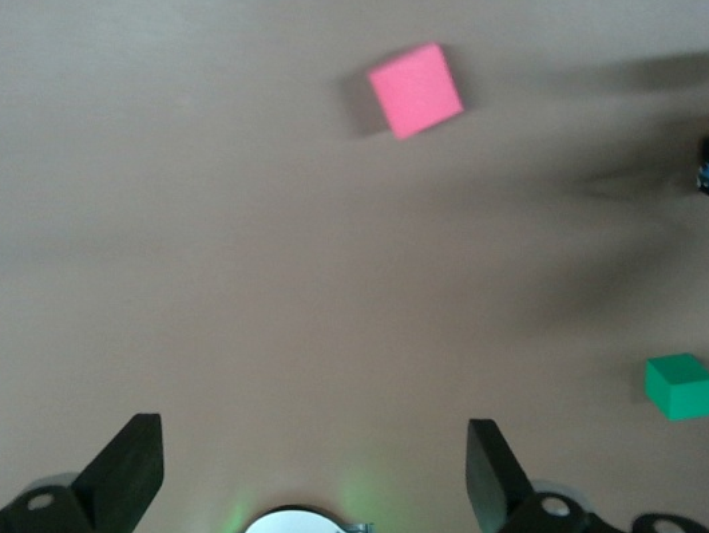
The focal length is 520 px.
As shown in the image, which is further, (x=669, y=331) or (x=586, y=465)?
(x=586, y=465)

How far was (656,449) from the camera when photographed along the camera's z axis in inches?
26.13

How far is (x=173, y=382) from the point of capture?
23.83 inches

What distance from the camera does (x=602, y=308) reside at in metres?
0.578

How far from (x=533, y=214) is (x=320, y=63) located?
0.259 m

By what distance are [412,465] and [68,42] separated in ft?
1.968

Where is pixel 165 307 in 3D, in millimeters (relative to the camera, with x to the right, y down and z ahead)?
(-207, 44, 565)

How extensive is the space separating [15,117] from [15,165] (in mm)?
48

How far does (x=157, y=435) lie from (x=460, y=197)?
423mm

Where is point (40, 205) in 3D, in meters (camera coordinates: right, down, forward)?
(-0.317, -0.062, 0.514)

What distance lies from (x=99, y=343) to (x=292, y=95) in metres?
0.352

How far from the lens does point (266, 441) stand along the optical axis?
25.35 inches

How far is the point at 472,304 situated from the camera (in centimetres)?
57.2

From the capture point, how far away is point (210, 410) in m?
0.623

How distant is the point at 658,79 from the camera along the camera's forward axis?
0.480 m

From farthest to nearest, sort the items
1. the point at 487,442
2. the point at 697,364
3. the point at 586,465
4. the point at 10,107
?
1. the point at 586,465
2. the point at 697,364
3. the point at 10,107
4. the point at 487,442

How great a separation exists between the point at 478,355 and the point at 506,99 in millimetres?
283

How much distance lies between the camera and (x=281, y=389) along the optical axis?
61.2 cm

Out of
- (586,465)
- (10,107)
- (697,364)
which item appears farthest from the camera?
(586,465)

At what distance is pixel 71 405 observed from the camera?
61.6 centimetres

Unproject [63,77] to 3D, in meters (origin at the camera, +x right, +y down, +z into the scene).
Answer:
(-0.268, -0.174, 0.465)

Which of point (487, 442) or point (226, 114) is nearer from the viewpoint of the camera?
point (487, 442)

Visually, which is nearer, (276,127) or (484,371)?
(276,127)
